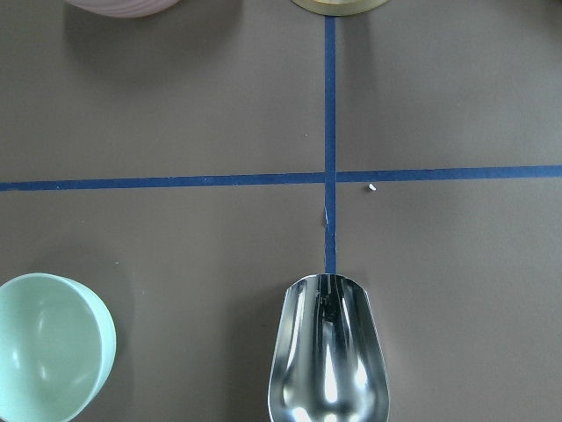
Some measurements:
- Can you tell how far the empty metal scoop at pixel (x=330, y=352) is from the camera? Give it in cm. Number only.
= 34.1
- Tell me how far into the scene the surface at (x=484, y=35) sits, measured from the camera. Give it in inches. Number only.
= 14.4
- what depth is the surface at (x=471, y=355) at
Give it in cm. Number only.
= 34.5
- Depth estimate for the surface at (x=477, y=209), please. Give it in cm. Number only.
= 35.5
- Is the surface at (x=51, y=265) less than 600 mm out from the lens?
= yes
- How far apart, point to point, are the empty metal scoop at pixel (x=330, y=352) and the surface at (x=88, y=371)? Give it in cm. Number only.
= 23.7
